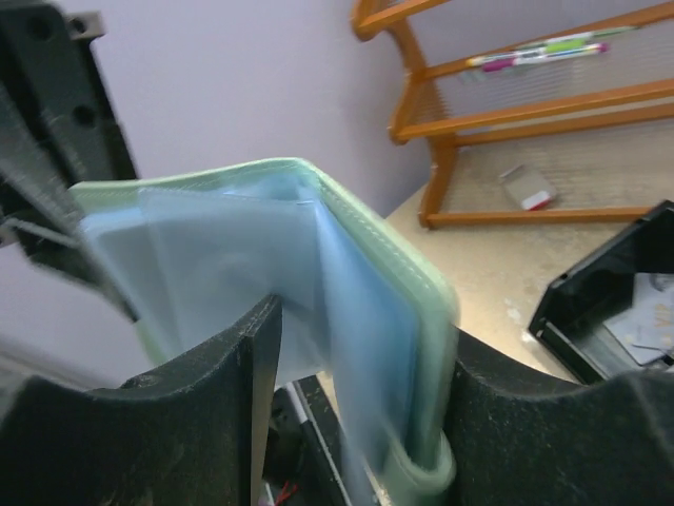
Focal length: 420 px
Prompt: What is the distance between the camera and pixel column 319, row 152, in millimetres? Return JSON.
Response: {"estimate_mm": 648}

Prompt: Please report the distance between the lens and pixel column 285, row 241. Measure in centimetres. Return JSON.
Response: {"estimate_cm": 13.5}

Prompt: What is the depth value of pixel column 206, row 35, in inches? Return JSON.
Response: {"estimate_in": 19.9}

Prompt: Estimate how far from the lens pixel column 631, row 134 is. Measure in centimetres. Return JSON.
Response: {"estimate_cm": 55.3}

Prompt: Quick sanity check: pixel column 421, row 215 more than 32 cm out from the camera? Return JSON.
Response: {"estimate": true}

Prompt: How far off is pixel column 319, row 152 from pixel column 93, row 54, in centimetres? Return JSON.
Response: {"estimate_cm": 47.7}

